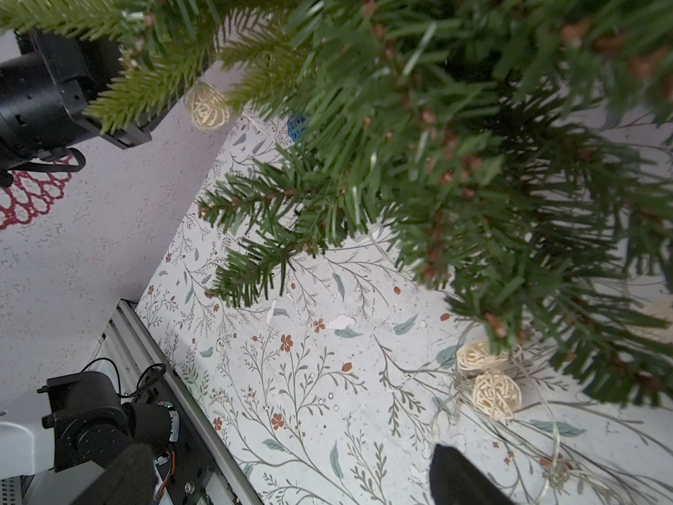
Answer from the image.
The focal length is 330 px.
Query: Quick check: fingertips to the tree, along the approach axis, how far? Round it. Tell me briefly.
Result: Close to 3 cm.
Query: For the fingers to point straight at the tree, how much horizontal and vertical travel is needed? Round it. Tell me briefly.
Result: Approximately 4 cm to the right and 9 cm up.
